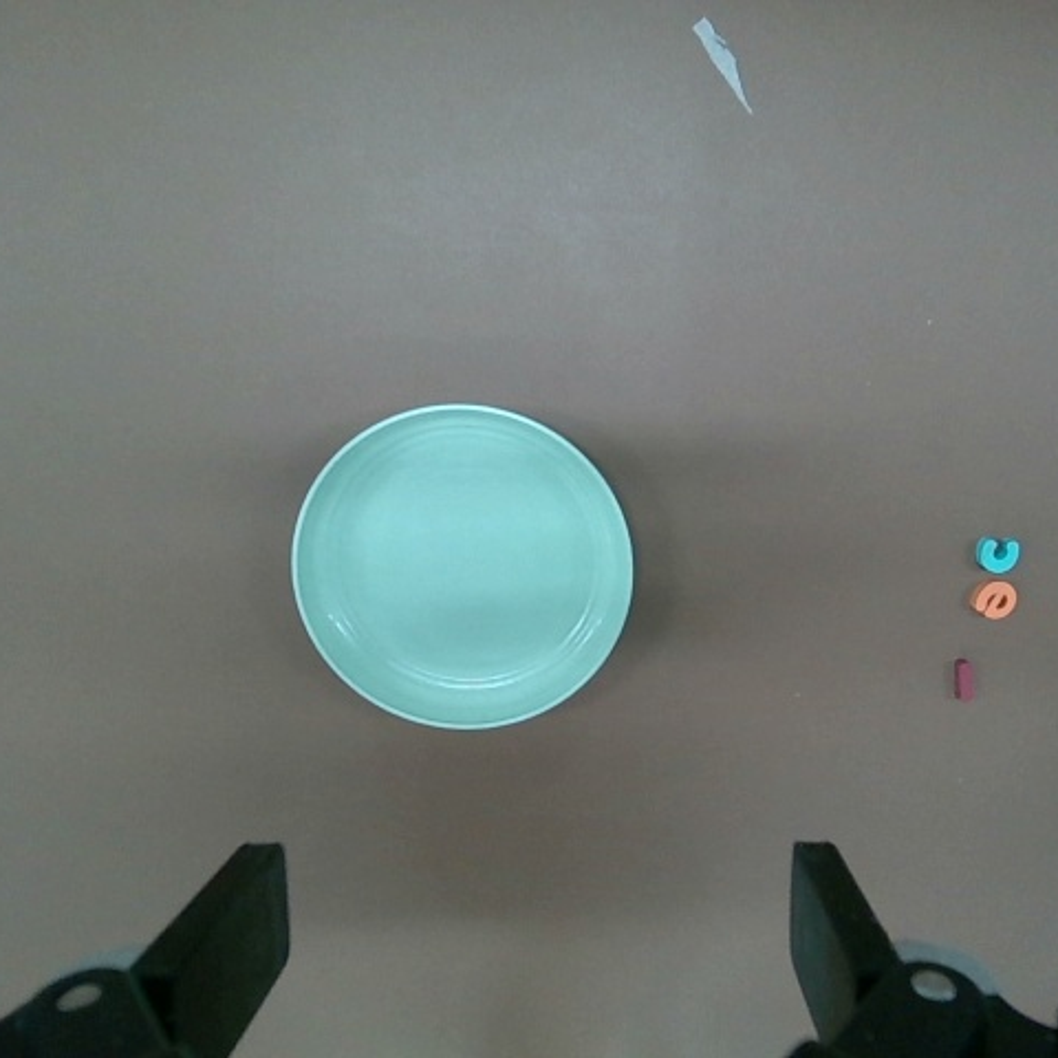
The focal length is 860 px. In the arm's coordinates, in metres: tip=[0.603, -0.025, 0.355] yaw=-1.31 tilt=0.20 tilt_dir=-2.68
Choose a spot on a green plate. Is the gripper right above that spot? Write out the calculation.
Green plate: at (463, 556)
Spot straight below the gripper: (552, 475)
Offset right in the image ≈ -0.055 m
Offset up in the image ≈ -0.050 m
Image right, in the arm's axes = (cos(yaw), sin(yaw)) = (cos(-1.31), sin(-1.31)) = (0.258, -0.966)
Image up, in the arm's axes = (-sin(yaw), cos(yaw)) = (0.966, 0.258)
Move = offset right × image right + offset up × image up = -0.055 × (0.258, -0.966) + (-0.050) × (0.966, 0.258) = (-0.062, 0.040) m
Goal = tip + move = (0.603, -0.025) + (-0.062, 0.040) = (0.541, 0.015) m
Distance to move = √((-0.062)² + 0.040²) = 0.074 m
Lined up (within 0.02 m)? 0.074 ≥ 0.02, so no
